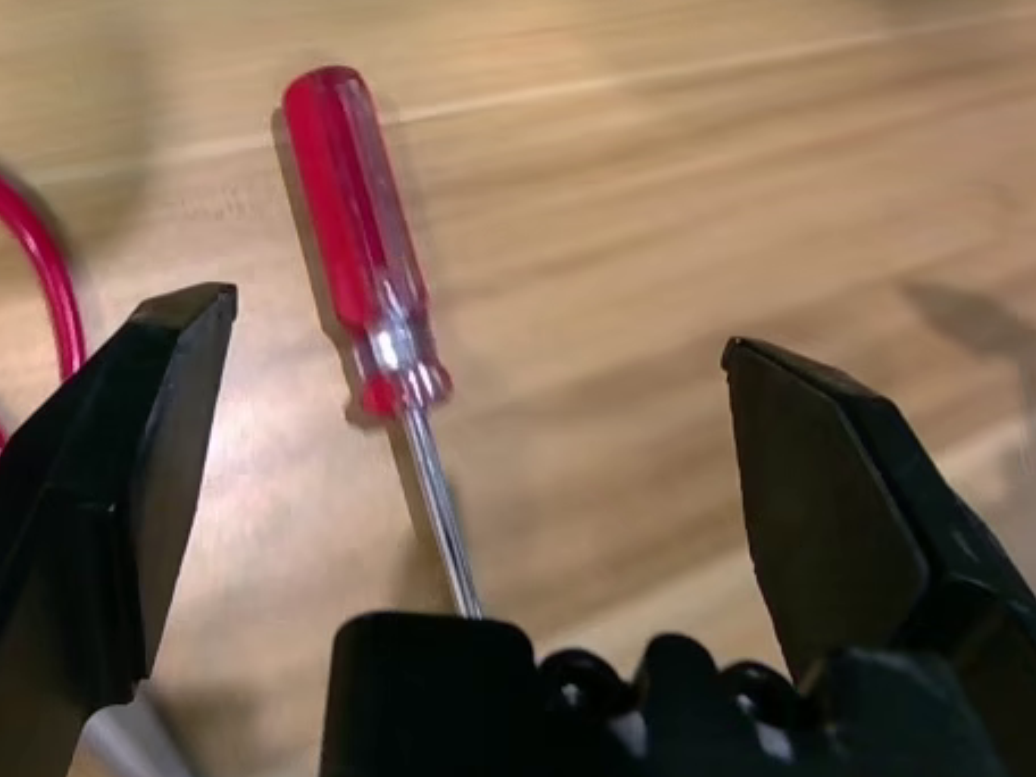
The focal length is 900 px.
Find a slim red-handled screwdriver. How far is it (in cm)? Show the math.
Location: (378, 291)
Endpoints: (355, 354), (430, 334)
Span in pixels = √((430 - 355)² + (354 - 334)²) = 78 px
Real span ≈ 1.8 cm
Depth = focal length · real span / span in pixels = 900 · 1.8 / 78 = 20.8 cm
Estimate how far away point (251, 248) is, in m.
0.216
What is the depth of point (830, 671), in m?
0.064
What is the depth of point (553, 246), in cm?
23.6
